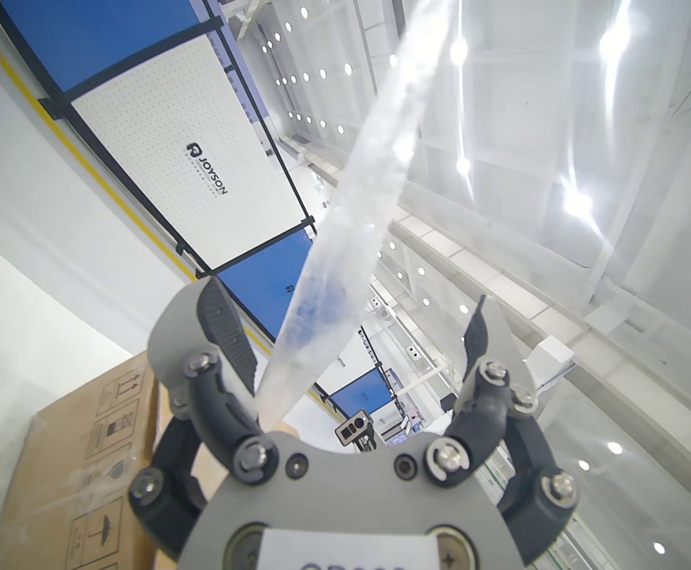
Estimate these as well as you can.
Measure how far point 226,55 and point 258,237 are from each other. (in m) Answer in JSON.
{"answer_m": 1.30}
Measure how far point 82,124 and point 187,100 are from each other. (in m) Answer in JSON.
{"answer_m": 0.65}
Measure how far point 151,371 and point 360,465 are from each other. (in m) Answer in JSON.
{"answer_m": 0.25}
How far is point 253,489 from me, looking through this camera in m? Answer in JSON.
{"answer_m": 0.05}
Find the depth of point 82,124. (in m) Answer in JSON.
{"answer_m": 1.46}
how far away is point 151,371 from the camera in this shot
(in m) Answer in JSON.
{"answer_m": 0.23}
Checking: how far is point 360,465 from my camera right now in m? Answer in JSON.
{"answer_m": 0.06}
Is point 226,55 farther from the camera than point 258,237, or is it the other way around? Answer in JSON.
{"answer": "point 258,237"}
